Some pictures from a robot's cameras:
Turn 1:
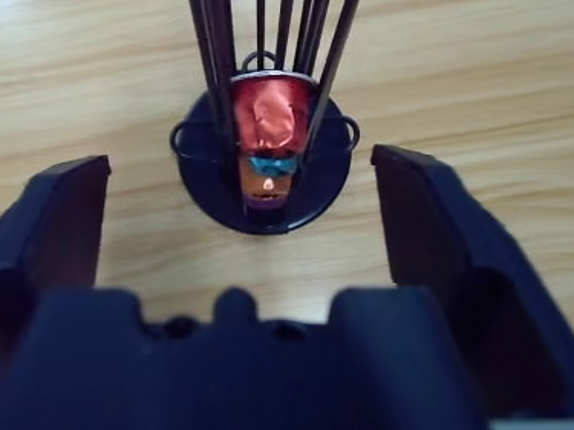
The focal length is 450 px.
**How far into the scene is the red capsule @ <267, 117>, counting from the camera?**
16.1cm

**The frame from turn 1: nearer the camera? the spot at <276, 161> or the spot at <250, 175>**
the spot at <276, 161>

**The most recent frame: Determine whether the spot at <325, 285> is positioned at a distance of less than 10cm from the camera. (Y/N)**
N

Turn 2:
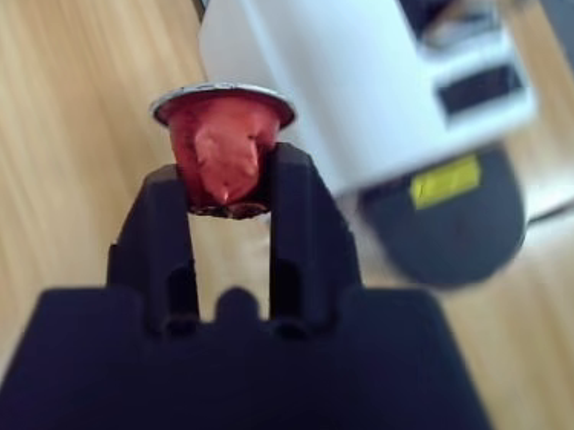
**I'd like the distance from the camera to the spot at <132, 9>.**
38.4cm

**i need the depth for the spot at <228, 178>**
10.7cm

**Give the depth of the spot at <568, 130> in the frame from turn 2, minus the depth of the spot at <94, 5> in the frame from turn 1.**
23.5cm

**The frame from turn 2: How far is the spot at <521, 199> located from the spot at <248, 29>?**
19.7cm

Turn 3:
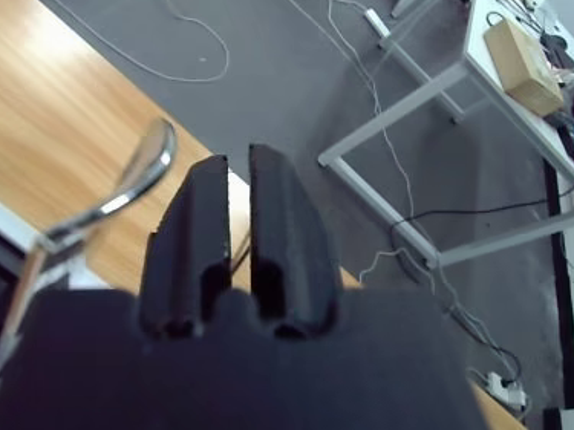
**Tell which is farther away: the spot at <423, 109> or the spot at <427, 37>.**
the spot at <427, 37>

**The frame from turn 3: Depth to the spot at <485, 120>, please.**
330.7cm

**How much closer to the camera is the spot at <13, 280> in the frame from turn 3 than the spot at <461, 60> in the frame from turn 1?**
11.5cm

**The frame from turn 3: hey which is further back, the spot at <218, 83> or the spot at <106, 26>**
the spot at <218, 83>

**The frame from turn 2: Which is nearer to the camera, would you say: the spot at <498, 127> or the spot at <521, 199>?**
the spot at <498, 127>

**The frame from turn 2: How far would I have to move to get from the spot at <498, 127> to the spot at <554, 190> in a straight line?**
35.9cm

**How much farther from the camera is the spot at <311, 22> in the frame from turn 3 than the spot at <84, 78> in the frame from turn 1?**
212.6cm

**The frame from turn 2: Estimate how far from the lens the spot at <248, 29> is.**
29.4cm

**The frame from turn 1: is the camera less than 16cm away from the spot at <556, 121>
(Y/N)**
N

